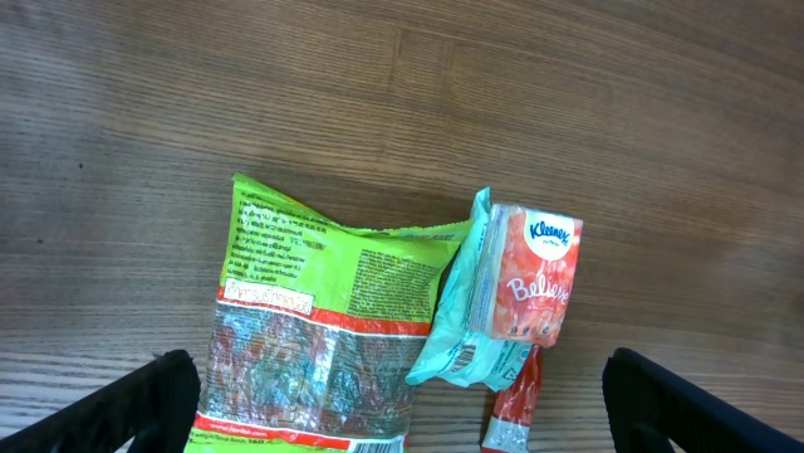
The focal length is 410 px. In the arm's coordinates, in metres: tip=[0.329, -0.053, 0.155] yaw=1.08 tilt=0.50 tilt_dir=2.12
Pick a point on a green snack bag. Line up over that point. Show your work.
Green snack bag: pixel (328, 288)
Where the gripper would land: (336, 278)
Offset right in the image: about -0.004 m
Offset up in the image: about -0.005 m
Image right, in the arm's axes = (cos(yaw), sin(yaw)) = (cos(1.08), sin(1.08)) = (0.471, 0.882)
Image up, in the arm's axes = (-sin(yaw), cos(yaw)) = (-0.882, 0.471)
Move = offset right * image right + offset up * image up = -0.004 * (0.471, 0.882) + (-0.005) * (-0.882, 0.471) = (0.003, -0.006) m
Goal = tip + move = (0.329, -0.053) + (0.003, -0.006) = (0.332, -0.059) m
Distance to move = sqrt(0.003^2 + (-0.006)^2) = 0.007 m
Lined up before the move (within 0.02 m)? 0.007 < 0.02, so yes
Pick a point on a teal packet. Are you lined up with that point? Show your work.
Teal packet: pixel (465, 357)
Where the gripper would land: (336, 278)
Offset right in the image: about 0.077 m
Offset up in the image: about -0.050 m
Image right, in the arm's axes = (cos(yaw), sin(yaw)) = (cos(1.08), sin(1.08)) = (0.471, 0.882)
Image up, in the arm's axes = (-sin(yaw), cos(yaw)) = (-0.882, 0.471)
Move = offset right * image right + offset up * image up = 0.077 * (0.471, 0.882) + (-0.050) * (-0.882, 0.471) = (0.080, 0.044) m
Goal = tip + move = (0.329, -0.053) + (0.080, 0.044) = (0.409, -0.009) m
Distance to move = sqrt(0.080^2 + 0.044^2) = 0.091 m
Lined up (within 0.02 m)? 0.091 >= 0.02, so no
